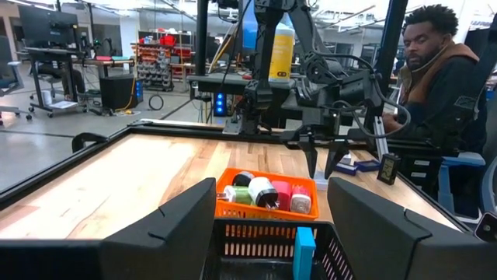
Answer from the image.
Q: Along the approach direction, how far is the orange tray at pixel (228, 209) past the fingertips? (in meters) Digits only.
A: 0.189
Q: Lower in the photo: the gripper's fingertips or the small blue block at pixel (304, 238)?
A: the small blue block at pixel (304, 238)
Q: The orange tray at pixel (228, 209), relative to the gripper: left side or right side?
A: left
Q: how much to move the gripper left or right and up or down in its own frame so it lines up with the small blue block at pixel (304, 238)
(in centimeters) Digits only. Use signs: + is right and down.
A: (+4.9, +13.8)
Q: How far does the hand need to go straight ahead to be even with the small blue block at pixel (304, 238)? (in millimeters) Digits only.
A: 127
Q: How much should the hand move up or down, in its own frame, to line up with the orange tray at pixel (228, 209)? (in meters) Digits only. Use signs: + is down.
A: +0.144
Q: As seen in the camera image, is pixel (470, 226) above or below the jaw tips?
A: below
